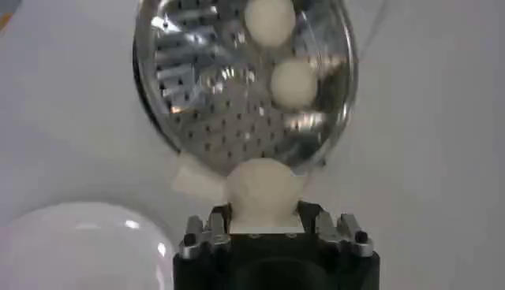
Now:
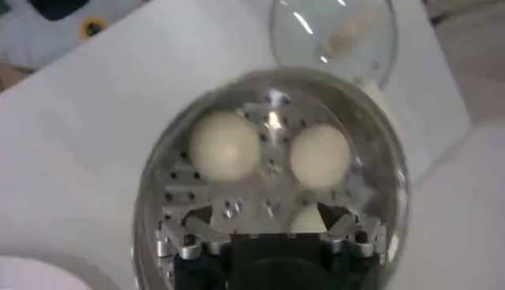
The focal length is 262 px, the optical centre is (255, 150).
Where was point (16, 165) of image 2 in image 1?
[18, 133]
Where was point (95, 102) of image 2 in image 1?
[61, 56]
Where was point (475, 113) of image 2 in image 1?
out of view
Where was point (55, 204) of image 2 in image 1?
[69, 156]
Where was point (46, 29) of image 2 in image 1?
out of view
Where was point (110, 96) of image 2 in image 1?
[71, 46]
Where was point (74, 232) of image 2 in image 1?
[97, 174]
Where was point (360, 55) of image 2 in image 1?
out of view
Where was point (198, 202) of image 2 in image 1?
[188, 85]
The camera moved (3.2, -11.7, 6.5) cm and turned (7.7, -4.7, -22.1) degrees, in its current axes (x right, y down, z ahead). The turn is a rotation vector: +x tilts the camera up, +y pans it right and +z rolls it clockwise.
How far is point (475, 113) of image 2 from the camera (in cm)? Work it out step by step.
In image 1: out of view, so can't triangulate
Depth ≈ 67.8 cm
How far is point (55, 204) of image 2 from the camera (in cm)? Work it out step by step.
In image 1: (69, 156)
Lens distortion: small
Corrected for the turn = (69, 156) rotated by (-7.7, 4.7, 22.1) degrees = (104, 127)
Disparity in y = 127 - 204 = -77 px
Pixels from centre = 127 - 150 = -23 px
Depth = (focal length · move down - pixels from centre · move ahead) / disparity = (262 · (-11.7) - (-23) · 6.5) / (-77) = (-3065.4 - (-149.5)) / (-77) = -2915.9 / (-77) = 37.9 cm
